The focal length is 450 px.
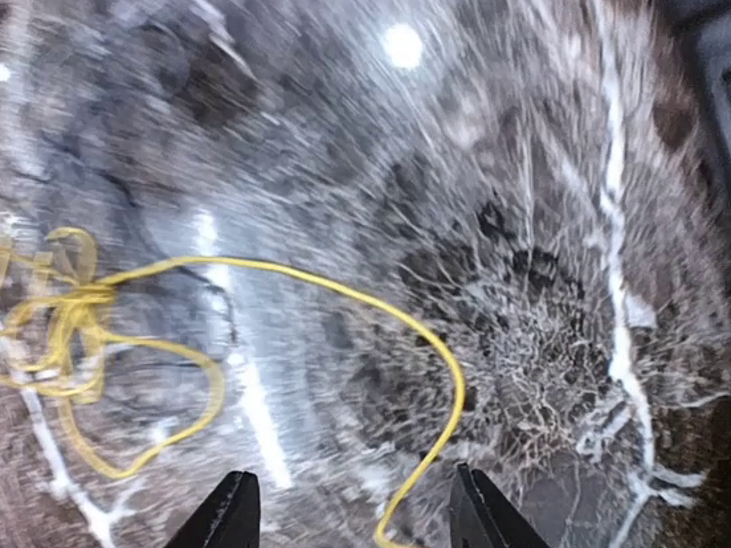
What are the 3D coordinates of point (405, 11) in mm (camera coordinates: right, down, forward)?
(13, -84, 129)

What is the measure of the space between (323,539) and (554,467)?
0.266ft

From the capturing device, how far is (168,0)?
14.4 cm

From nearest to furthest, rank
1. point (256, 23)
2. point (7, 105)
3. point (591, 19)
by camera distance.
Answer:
point (591, 19), point (256, 23), point (7, 105)

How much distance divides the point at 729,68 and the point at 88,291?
24.8cm

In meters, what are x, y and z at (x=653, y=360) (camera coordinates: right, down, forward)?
(0.088, 0.027, 0.119)

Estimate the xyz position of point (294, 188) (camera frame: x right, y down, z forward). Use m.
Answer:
(-0.022, -0.026, 0.137)

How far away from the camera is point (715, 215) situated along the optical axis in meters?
0.113

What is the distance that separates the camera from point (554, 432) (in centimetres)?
12.5

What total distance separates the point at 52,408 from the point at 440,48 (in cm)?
20.9

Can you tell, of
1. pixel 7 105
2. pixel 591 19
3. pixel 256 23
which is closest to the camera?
pixel 591 19

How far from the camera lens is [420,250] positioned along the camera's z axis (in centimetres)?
13.1

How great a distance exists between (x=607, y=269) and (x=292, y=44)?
122 mm

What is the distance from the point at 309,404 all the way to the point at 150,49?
143mm

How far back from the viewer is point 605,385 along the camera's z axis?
0.122 m

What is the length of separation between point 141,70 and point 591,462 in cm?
20.9

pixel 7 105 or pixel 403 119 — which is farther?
pixel 7 105

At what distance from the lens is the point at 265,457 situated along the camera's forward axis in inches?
5.58

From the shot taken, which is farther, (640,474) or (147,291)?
(147,291)

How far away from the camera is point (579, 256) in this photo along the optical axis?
0.401 feet

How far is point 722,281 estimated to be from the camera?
0.113 m

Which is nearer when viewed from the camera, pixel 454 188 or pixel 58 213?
pixel 454 188

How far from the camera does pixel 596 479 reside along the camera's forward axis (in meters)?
0.123
